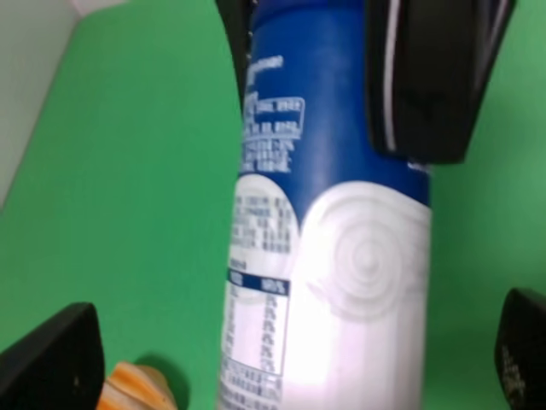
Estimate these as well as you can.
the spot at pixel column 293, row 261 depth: 9 cm.
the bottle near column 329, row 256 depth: 9 cm.
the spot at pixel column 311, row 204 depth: 9 cm.
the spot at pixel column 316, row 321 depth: 9 cm.
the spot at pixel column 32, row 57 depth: 36 cm.
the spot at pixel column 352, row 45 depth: 9 cm.
